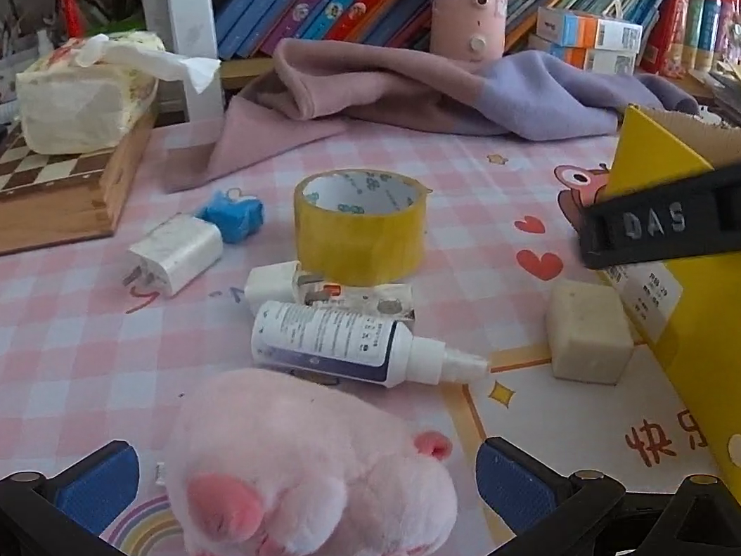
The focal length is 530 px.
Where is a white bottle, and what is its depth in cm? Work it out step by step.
Location: (329, 341)
Endpoints: (254, 329), (488, 369)
Span in the image = sqrt((488 - 254)^2 + (369 - 329)^2) = 237 px
True span ≈ 11.6 cm
Depth = focal length * true span / span in the image = 530 * 11.6 / 237 = 25.9 cm
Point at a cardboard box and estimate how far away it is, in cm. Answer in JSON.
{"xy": [563, 27], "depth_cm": 49.0}
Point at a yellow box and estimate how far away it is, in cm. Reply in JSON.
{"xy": [739, 334], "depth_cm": 19.7}
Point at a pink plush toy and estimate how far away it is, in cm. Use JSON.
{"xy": [290, 477], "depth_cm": 15.2}
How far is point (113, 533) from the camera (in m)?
0.208
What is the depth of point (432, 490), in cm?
17.0
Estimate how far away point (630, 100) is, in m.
0.474
